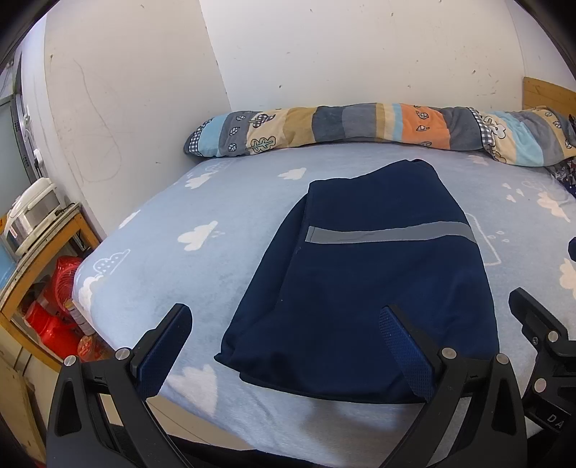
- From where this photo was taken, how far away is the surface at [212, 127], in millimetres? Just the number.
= 859
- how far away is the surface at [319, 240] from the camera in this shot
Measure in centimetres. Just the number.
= 23.8
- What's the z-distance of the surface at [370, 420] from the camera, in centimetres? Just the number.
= 13.0
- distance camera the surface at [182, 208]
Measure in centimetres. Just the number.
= 55.7
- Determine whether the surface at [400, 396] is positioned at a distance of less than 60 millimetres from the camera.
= No.
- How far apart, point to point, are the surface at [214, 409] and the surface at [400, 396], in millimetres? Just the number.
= 170
